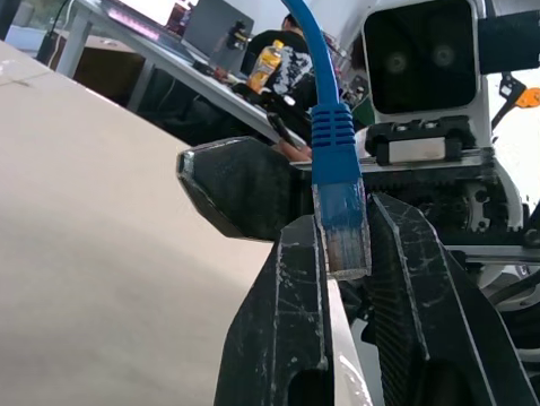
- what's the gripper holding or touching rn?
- It has the clear connector end of a blue Ethernet cable between its black jaws.
- Work out whether the surface at (156, 44) or the surface at (349, 231) is the more distant one.
- The surface at (156, 44)
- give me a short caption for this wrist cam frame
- A robot gripper with a blue network cable at its jaws, with a pale tabletop and a cluttered workspace behind.
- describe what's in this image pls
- Scuffed black gripper jaws are around the clear plug of a blue cable, next to a pale table surface, with other robot hardware on the right and a person in a dark patterned shirt near a desk in the background.
